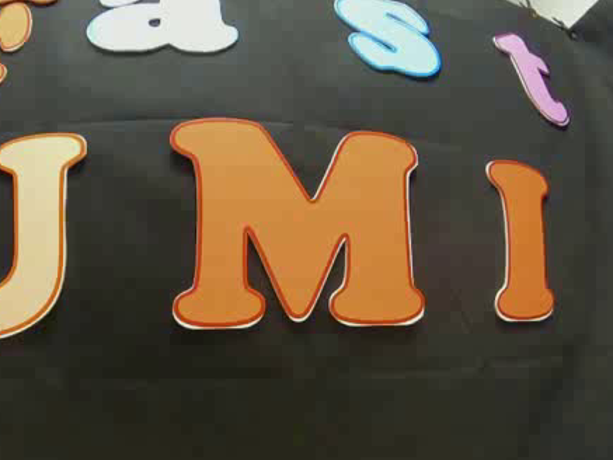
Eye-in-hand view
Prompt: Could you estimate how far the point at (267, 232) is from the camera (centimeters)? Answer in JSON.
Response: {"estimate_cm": 64.2}

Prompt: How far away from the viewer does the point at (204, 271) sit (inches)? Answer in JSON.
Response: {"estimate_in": 23.3}

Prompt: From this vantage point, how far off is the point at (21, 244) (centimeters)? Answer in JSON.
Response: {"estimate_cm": 51.0}

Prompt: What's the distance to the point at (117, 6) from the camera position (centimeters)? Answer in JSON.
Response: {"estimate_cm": 68.9}

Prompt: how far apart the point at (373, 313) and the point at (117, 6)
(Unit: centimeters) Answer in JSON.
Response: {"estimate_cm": 73.7}

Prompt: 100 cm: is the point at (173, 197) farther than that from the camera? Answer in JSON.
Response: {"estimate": false}

